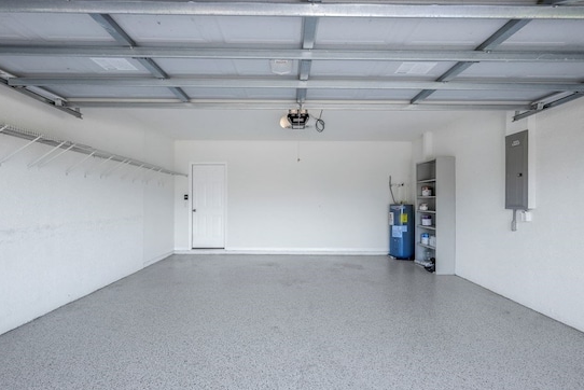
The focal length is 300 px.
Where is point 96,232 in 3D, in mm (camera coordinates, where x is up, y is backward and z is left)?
(-489, -3936, 2547)

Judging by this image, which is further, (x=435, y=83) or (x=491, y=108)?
(x=491, y=108)

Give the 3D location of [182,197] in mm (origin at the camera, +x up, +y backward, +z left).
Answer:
(-69, -6729, 2426)

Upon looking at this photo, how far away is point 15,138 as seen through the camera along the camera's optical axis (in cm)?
280

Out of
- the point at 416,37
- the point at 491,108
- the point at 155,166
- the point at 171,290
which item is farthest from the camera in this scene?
the point at 155,166

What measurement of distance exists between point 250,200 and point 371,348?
4.62m

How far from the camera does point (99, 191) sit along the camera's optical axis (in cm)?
403

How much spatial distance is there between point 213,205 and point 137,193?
6.33 feet

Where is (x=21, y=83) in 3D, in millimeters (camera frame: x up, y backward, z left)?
(957, -2641, 2338)

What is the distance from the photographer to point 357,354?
2366mm

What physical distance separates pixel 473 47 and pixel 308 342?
2.61 meters

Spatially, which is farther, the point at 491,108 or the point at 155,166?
the point at 155,166

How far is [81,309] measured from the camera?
328cm

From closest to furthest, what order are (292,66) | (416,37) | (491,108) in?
1. (416,37)
2. (292,66)
3. (491,108)

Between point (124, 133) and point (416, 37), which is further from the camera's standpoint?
point (124, 133)

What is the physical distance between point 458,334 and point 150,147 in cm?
531

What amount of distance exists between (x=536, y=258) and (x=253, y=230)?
15.9 feet

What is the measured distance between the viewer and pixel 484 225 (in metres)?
4.19

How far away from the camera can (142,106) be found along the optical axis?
3.33m

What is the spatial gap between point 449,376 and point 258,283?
9.21 feet

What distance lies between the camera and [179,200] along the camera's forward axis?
6734 mm

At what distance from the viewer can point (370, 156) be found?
6611mm

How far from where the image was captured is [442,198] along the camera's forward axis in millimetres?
4913
